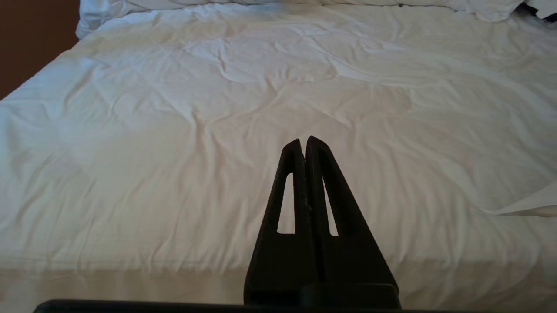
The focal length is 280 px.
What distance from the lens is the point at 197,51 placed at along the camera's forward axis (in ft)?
2.742

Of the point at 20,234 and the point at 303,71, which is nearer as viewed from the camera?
the point at 20,234

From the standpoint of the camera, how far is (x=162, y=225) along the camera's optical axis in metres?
0.416

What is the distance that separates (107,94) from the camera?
0.668m

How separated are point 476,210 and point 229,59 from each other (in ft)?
2.229

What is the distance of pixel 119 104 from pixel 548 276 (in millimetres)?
817

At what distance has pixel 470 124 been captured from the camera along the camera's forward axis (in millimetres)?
547

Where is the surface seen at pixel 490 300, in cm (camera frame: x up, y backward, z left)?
(-18.5, -36.1, -28.0)

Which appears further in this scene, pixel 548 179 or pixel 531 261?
pixel 548 179

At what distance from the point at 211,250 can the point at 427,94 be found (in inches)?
22.40

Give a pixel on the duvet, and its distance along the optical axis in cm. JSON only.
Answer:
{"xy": [243, 109], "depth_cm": 61.0}

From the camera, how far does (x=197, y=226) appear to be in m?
0.413

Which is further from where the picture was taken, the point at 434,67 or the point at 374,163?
the point at 434,67

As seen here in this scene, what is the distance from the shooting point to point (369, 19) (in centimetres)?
100.9

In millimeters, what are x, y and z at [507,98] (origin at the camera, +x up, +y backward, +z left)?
(135, -605, -506)

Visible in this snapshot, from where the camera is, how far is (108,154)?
51.8 cm

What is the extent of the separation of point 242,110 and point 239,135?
0.289ft

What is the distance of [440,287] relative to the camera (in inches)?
14.24
